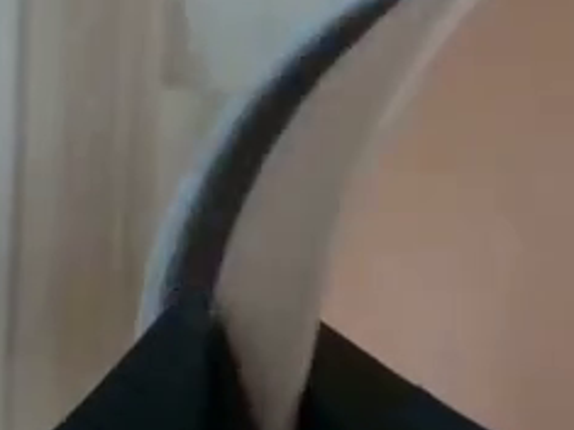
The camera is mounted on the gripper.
Which of pixel (528, 140) or pixel (89, 174) is the shorter distance from the camera? Tell me briefly.
Answer: Pretty sure it's pixel (528, 140).
Which one's nearer, pixel (135, 172) or pixel (487, 86)? Tell me briefly.
Answer: Looks like pixel (487, 86).
Let me know the depth of pixel (159, 211). Measure in centimetres. Roughly is fine. Tell me briefly.
Answer: Approximately 19 cm.
Distance of pixel (479, 76) from the lens in centimetres? Roughly is fine. Tell me briefly.
Answer: 12 cm.
depth of pixel (514, 157)
Measure in centimetres. Roughly is fine. Tell me briefly.
Answer: It's roughly 13 cm from the lens.
Between pixel (135, 172) and pixel (487, 86), what's the distance in centimetres? Roughly is fine. Tell me briefly.
Answer: That's roughly 9 cm.
